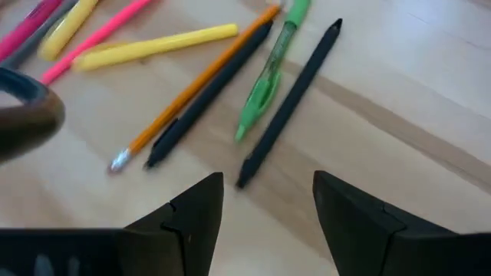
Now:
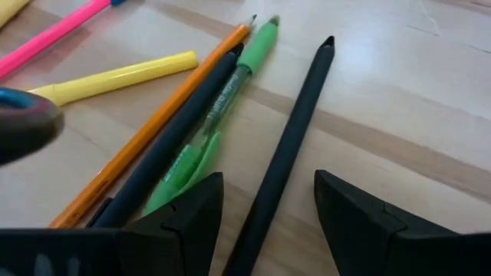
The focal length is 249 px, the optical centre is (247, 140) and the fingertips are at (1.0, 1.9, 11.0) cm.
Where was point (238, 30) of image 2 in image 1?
[271, 8]
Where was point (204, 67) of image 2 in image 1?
[243, 36]
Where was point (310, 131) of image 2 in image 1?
[312, 91]
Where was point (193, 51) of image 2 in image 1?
[235, 23]
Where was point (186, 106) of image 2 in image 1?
[229, 64]
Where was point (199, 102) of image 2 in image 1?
[238, 62]
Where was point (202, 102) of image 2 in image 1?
[239, 62]
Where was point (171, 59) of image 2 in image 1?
[220, 28]
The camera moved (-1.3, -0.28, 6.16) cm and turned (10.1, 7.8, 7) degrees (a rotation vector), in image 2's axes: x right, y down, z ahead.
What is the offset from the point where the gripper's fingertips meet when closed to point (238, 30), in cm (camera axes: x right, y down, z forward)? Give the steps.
Match in image 1: (271, 8)
Lens distortion: small
Corrected for the turn = (271, 8) rotated by (-10.1, -7.8, -7) degrees = (224, 60)
Disparity in y = 60 - 30 = 30 px
Pixels from centre = 60 - 140 = -80 px
Depth = (focal length * move down - pixels from centre * move ahead) / disparity = (249 * (-0.28) - (-80) * 6.16) / 30 = (-69.72 - (-492.8)) / 30 = 423.08 / 30 = 14.1 cm
Right of the camera = (x - centre x) * depth / focal length = (238 - 247) * 14.1 / 249 = -0.5 cm
Down from the camera = (y - centre y) * depth / focal length = (30 - 140) * 14.1 / 249 = -6.2 cm
From the fingertips = (right, down, depth) - fingertips = (-0.5, -6.2, 14.1) - (1.0, 1.9, 11.0) = (-1.5, -8.1, 3.1) cm
Is that point where the fingertips would close? no
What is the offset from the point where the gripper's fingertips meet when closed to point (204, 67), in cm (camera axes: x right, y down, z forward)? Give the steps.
Match in image 1: (243, 36)
Lens distortion: small
Corrected for the turn = (243, 36) rotated by (-10.1, -7.8, -7) degrees = (200, 87)
Disparity in y = 87 - 67 = 20 px
Pixels from centre = 87 - 140 = -53 px
Depth = (focal length * move down - pixels from centre * move ahead) / disparity = (249 * (-0.28) - (-53) * 6.16) / 20 = (-69.72 - (-326.48)) / 20 = 256.76 / 20 = 12.8 cm
Right of the camera = (x - centre x) * depth / focal length = (204 - 247) * 12.8 / 249 = -2.2 cm
Down from the camera = (y - centre y) * depth / focal length = (67 - 140) * 12.8 / 249 = -3.8 cm
From the fingertips = (right, down, depth) - fingertips = (-2.2, -3.8, 12.8) - (1.0, 1.9, 11.0) = (-3.2, -5.7, 1.8) cm
Is that point where the fingertips would close? no
